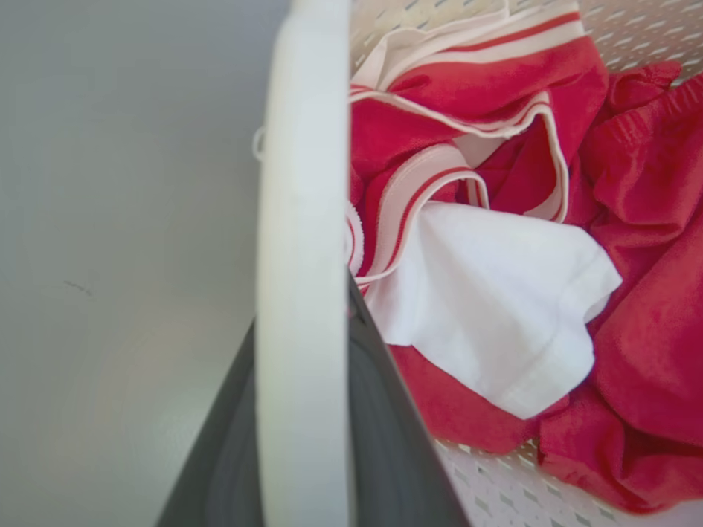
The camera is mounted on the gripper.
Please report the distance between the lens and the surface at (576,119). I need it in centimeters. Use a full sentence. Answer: Measured from the camera, the surface at (576,119) is 14.1 centimeters away.
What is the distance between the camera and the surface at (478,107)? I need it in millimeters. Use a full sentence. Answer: The distance from the camera to the surface at (478,107) is 125 millimeters.
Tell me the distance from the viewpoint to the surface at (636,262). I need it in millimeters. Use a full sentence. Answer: In camera coordinates, the surface at (636,262) has a depth of 149 millimeters.
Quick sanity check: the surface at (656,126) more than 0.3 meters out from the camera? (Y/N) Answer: N
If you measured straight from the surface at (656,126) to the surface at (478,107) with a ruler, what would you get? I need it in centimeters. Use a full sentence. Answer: The direct distance between the surface at (656,126) and the surface at (478,107) works out to 7.5 centimeters.
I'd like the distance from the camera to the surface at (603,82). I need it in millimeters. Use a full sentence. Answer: The surface at (603,82) is at a depth of 134 millimeters.
